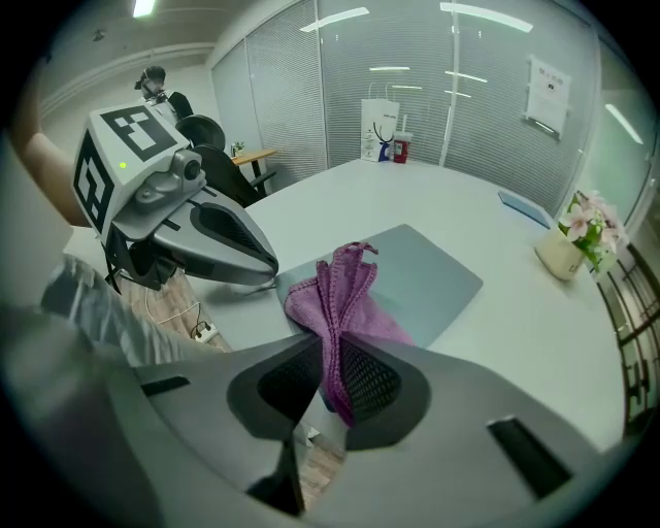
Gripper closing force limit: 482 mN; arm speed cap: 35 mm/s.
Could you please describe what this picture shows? A gripper holds a purple cloth over a grey mat on a white table, with a second gripper bearing black-and-white markers to the left and a vase of flowers to the right.
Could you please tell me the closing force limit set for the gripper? 482 mN
How far is the spot at pixel (245, 281) from where the picture was taken? roughly 129 millimetres
please estimate depth for the spot at pixel (345, 350) roughly 97 millimetres
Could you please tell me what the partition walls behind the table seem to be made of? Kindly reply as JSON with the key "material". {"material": "glass"}
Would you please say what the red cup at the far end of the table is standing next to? A white paper bag
